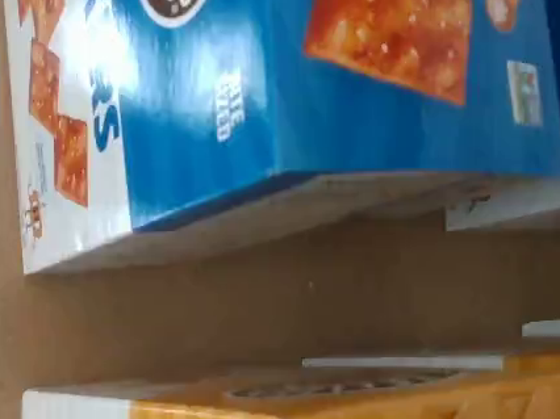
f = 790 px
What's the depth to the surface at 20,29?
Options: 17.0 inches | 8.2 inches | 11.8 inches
11.8 inches
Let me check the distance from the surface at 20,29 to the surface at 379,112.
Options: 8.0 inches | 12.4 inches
8.0 inches
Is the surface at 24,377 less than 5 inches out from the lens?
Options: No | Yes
No
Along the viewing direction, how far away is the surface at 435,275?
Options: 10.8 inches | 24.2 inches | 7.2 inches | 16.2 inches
16.2 inches
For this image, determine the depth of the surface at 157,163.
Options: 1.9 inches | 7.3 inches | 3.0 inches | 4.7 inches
7.3 inches
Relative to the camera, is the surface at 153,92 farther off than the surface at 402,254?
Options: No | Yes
No
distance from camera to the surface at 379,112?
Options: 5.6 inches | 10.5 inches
5.6 inches
